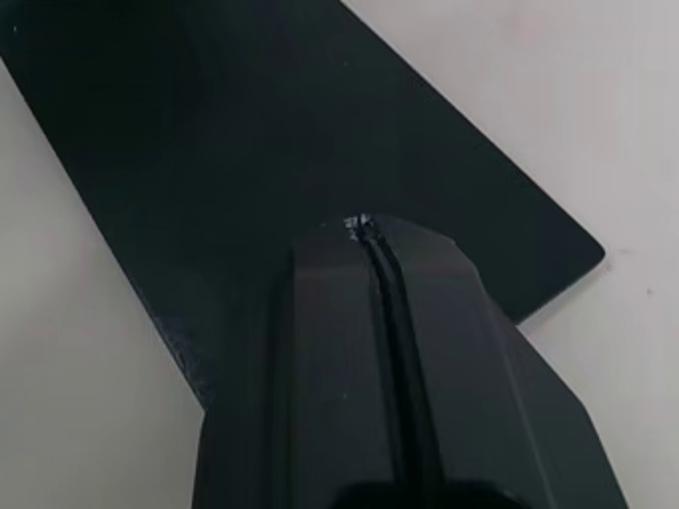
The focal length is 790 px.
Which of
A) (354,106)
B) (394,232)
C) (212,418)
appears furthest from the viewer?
(354,106)

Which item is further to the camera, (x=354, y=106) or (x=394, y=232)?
(x=354, y=106)

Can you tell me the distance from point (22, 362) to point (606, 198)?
0.080 metres

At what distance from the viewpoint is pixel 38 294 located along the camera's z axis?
3.96 inches

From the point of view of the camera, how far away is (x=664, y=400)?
9.8 cm

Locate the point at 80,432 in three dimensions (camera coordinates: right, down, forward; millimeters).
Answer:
(-30, 20, 92)

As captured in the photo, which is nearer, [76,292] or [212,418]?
[212,418]

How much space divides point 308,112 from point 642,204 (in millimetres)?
49

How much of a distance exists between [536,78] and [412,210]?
0.031m

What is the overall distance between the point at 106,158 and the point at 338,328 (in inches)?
2.24

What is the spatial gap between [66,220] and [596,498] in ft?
0.242

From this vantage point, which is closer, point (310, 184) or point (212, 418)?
point (212, 418)

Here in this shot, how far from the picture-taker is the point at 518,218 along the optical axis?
0.111 meters

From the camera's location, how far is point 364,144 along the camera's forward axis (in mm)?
116

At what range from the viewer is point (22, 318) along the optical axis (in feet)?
0.325

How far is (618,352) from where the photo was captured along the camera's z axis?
0.332 feet

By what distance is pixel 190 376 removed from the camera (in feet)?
0.317

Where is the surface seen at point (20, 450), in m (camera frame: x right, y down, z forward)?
(-0.037, 0.022, 0.091)

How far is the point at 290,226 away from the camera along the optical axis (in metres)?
0.108

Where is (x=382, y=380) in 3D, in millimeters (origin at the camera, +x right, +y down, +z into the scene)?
(3, 10, 66)

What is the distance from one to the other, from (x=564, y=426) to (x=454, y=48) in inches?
2.84

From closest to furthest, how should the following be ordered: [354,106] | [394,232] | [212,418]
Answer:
[212,418] < [394,232] < [354,106]

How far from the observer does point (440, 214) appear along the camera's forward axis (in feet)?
0.362
